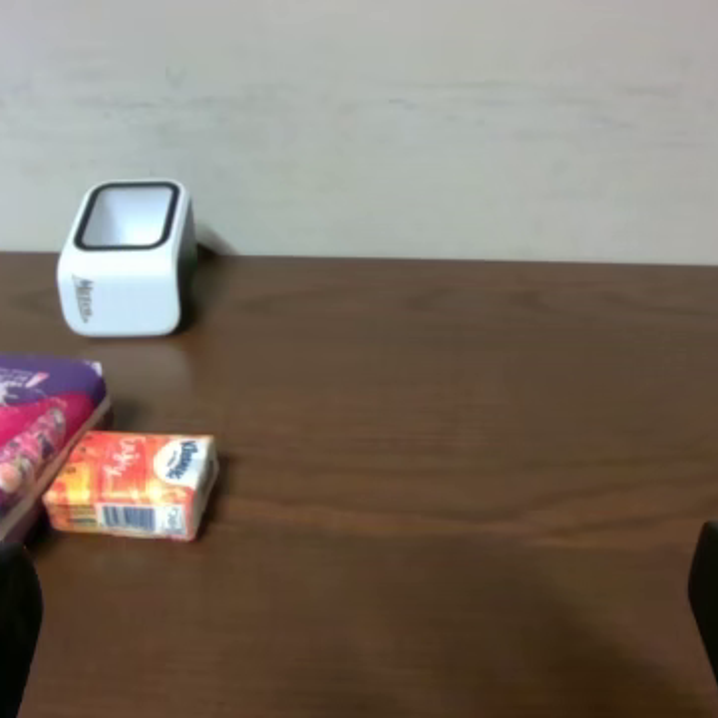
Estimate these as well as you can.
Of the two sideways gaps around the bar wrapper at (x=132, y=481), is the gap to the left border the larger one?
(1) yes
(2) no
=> 2
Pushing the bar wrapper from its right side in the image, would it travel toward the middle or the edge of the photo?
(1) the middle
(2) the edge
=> 2
